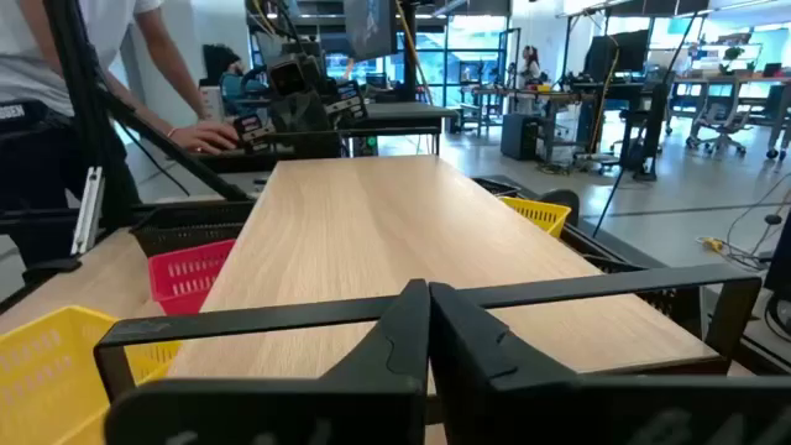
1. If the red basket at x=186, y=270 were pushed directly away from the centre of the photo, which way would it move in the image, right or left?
Left
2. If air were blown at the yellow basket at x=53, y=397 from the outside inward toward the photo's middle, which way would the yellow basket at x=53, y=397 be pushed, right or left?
Right
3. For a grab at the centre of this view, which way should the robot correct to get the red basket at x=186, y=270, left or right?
Left
